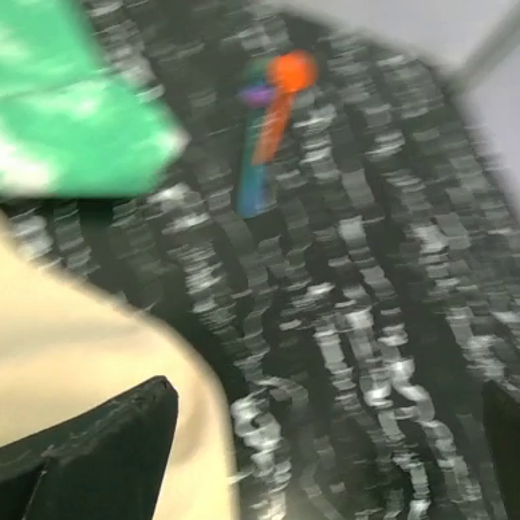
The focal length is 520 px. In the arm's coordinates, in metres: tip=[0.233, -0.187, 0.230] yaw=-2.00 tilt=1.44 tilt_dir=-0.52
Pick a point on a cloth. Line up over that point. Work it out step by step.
Cloth: at (18, 349)
Where the gripper would land: (127, 519)
Error right in the picture: about -0.084 m
Error up in the picture: about 0.077 m
Picture right, in the arm's axes = (cos(yaw), sin(yaw)) = (cos(-2.00), sin(-2.00)) = (-0.416, -0.909)
Picture up, in the arm's axes = (-sin(yaw), cos(yaw)) = (0.909, -0.416)
Move = error right * picture right + error up * picture up = -0.084 * (-0.416, -0.909) + 0.077 * (0.909, -0.416) = (0.105, 0.044) m
Target = tip + move = (0.233, -0.187) + (0.105, 0.044) = (0.338, -0.143) m
Distance to move = sqrt(0.105^2 + 0.044^2) = 0.114 m
Lined up before moving (within 0.02 m)? 0.114 >= 0.02, so no
